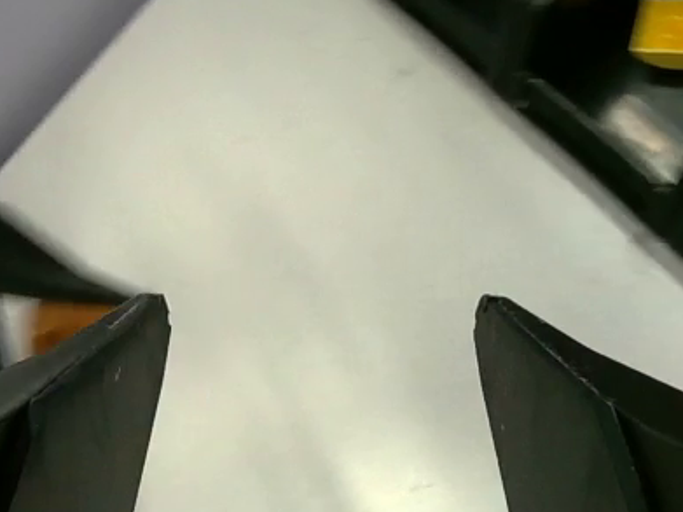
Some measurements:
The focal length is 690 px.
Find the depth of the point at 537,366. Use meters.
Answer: roughly 0.106 meters
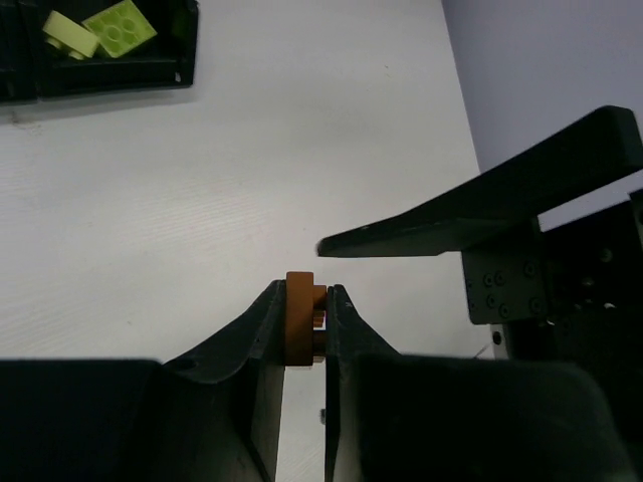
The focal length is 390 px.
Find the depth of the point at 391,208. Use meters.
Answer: roughly 0.537 meters
